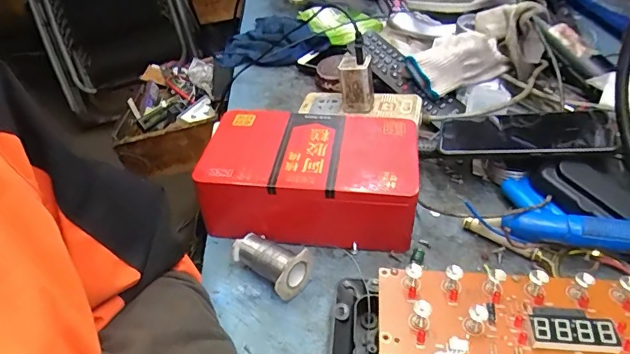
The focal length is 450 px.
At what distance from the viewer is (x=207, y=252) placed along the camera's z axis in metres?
0.444

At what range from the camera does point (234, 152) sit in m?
0.440

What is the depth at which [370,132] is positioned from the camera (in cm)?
45.4

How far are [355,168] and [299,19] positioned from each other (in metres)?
0.488

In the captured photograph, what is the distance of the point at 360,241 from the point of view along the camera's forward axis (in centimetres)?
42.3

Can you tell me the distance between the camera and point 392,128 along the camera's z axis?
460 mm

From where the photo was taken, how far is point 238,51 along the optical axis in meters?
0.753

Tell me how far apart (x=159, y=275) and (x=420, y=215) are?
0.864 feet

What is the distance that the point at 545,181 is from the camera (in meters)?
0.450

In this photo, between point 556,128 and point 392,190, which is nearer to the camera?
point 392,190

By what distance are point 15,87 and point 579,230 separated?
42.9 cm

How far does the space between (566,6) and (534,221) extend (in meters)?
0.564

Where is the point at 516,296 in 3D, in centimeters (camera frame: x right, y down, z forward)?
(13.9, 8.3, 31.1)

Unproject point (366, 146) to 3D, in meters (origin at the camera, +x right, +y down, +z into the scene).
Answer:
(0.050, -0.030, 0.438)

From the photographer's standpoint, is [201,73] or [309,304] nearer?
[309,304]

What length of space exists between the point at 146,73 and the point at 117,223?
859 mm

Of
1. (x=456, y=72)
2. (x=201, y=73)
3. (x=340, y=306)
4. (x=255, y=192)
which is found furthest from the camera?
(x=201, y=73)

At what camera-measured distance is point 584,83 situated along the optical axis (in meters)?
0.594

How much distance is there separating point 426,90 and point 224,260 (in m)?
0.334

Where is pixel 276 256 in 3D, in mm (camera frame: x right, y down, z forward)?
(-33, 69, 390)

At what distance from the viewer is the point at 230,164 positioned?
424mm

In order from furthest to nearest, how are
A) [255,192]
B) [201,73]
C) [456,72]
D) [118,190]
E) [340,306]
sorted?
1. [201,73]
2. [456,72]
3. [255,192]
4. [340,306]
5. [118,190]

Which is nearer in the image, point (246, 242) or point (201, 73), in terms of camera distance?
point (246, 242)
